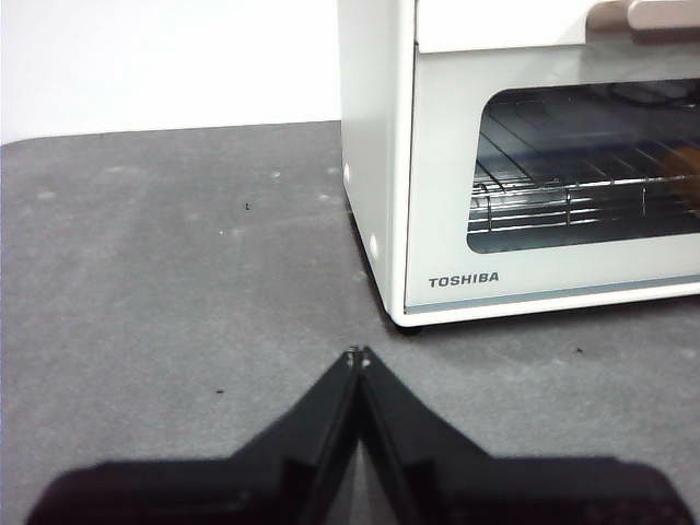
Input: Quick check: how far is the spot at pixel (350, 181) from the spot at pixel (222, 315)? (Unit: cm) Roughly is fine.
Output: Somewhere around 15 cm.
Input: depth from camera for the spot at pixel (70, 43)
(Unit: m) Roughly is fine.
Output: It's roughly 0.64 m from the lens.
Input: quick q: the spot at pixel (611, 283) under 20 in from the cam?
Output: yes
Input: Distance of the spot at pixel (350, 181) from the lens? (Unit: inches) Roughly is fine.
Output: Approximately 16 in.
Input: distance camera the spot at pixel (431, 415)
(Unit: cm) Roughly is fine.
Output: Somewhere near 9 cm.
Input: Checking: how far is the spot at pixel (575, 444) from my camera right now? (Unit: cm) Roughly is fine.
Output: Around 25 cm.
